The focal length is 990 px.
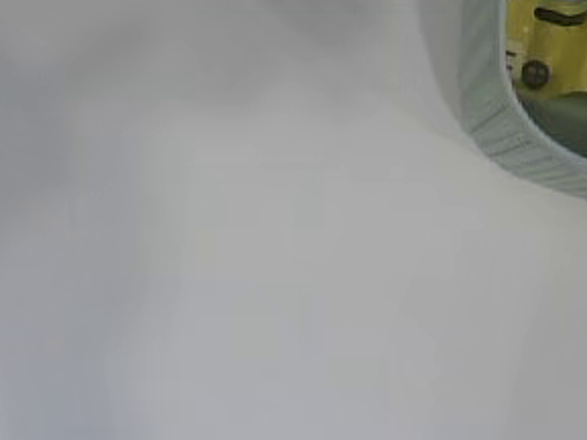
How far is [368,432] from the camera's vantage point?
357mm

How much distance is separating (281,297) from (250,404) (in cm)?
4.0

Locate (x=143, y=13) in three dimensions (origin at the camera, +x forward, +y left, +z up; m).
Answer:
(0.369, 0.054, 0.074)

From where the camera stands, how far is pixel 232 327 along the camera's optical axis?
0.357 metres

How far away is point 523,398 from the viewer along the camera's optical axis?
0.363 meters

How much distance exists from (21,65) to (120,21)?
3.9 cm

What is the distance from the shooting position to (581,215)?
1.222 feet

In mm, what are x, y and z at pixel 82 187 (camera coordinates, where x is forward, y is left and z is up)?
(359, 75, 11)

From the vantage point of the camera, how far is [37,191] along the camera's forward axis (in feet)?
1.173

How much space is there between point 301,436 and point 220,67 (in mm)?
137

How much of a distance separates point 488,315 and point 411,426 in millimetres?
50

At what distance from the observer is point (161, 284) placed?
357 millimetres

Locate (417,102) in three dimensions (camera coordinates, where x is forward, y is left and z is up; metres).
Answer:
(0.373, -0.046, 0.044)

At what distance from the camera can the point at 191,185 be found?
0.362 metres

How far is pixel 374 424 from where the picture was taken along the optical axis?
1.172ft

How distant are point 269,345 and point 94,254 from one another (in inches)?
2.75

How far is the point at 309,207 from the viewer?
1.197 ft

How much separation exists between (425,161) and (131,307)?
120 millimetres
